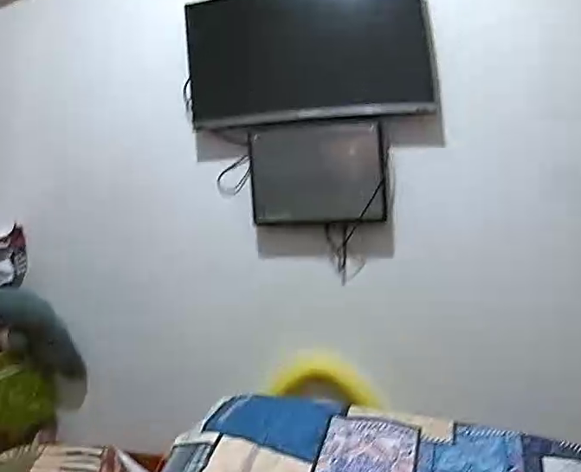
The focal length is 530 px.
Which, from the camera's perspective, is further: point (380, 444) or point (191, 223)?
point (191, 223)

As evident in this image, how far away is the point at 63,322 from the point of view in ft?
6.025

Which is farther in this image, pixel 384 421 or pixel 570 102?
pixel 570 102

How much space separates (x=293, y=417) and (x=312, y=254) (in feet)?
2.444

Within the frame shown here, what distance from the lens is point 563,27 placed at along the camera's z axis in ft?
4.661

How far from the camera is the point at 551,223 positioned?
1458 millimetres

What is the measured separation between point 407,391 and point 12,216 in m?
1.567

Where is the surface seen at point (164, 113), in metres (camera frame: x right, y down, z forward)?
(-0.404, -0.421, 1.723)

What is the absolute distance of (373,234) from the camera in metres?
1.584

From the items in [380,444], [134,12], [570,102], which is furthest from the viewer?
[134,12]

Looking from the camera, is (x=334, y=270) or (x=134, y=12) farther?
(x=134, y=12)

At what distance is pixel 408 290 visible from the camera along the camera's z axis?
156.8 cm

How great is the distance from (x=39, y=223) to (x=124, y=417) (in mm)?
801

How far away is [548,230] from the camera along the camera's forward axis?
57.52 inches

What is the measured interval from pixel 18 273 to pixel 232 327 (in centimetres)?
83.3

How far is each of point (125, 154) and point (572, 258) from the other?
1462 mm

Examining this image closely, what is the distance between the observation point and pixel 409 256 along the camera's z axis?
5.128ft

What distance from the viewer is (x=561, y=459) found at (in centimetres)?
79.3

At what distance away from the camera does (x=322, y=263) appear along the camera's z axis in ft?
5.331

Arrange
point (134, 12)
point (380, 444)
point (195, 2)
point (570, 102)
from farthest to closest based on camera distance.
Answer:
1. point (134, 12)
2. point (195, 2)
3. point (570, 102)
4. point (380, 444)

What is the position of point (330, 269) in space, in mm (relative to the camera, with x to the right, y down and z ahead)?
(120, 100, 1620)

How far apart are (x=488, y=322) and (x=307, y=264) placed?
577mm

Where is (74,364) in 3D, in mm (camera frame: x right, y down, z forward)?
(-765, 438, 1751)
